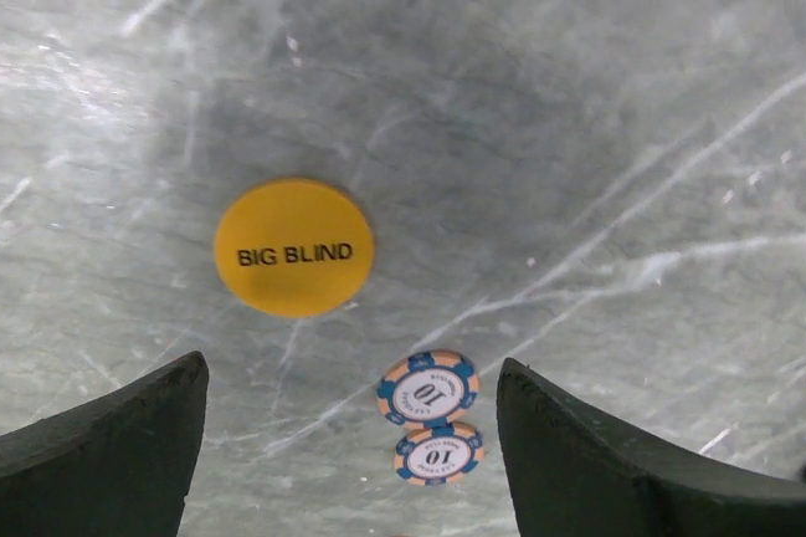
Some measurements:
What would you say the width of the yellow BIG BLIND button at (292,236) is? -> 4.8 cm
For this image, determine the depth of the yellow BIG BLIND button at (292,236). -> 16.1 cm
